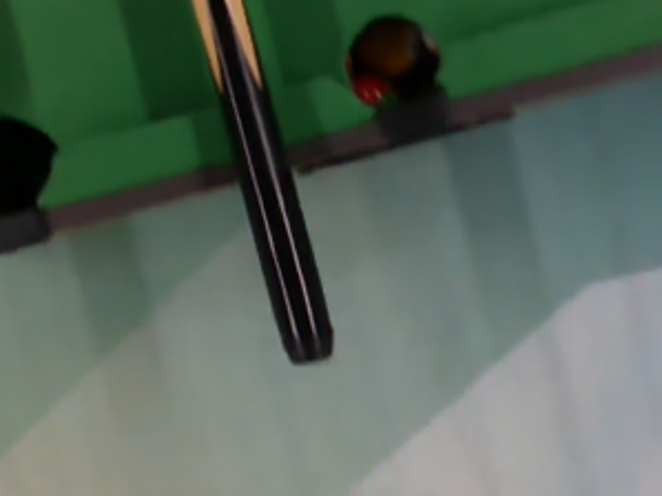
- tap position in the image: Tap not found
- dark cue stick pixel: [260, 138]
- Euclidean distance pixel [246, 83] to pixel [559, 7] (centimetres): 12
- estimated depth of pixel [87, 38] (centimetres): 37
